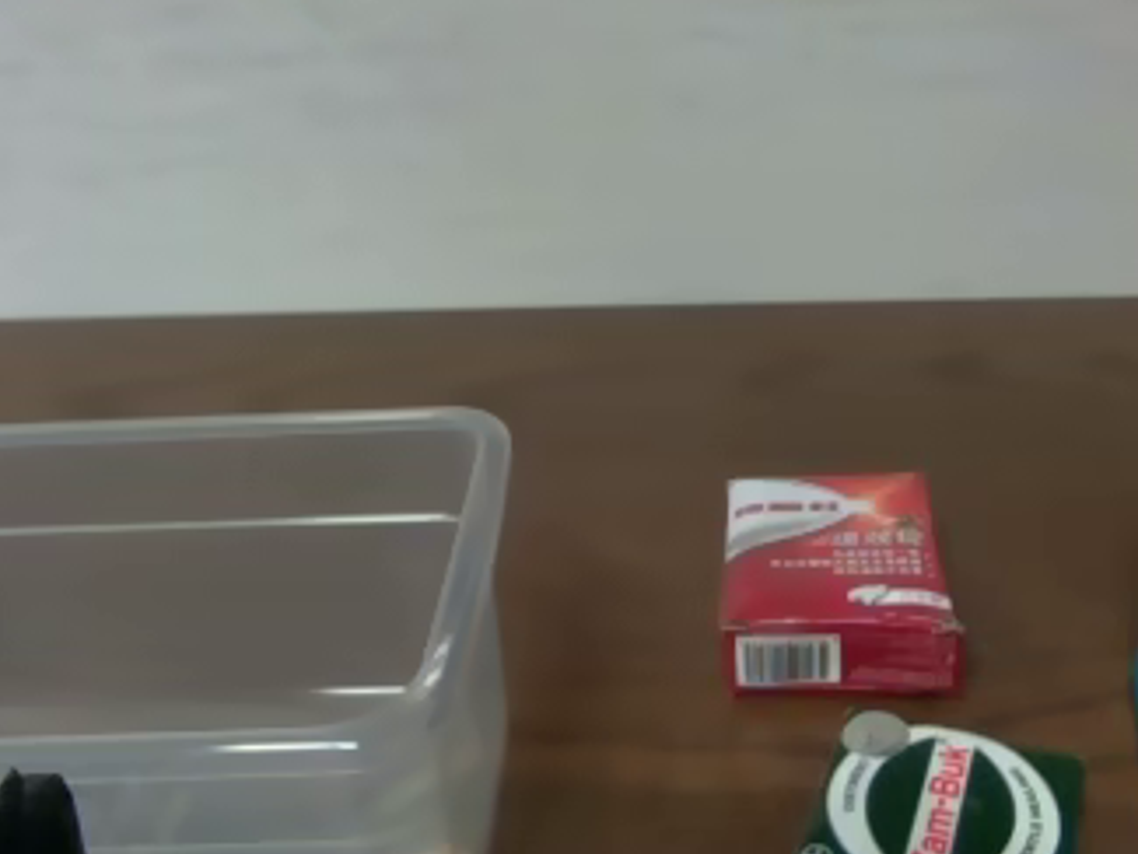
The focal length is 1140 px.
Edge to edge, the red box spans 6.5 centimetres.
